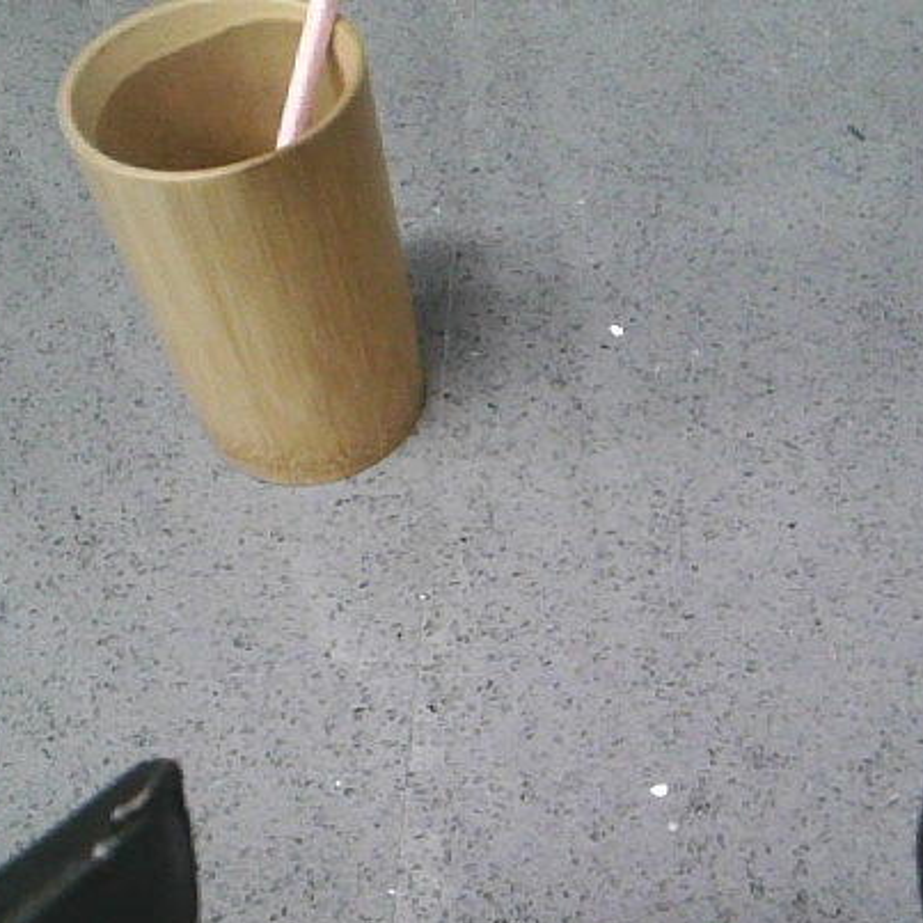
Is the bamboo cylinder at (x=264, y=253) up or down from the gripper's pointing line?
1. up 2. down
1. up
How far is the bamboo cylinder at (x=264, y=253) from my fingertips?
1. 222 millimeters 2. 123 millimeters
1. 222 millimeters
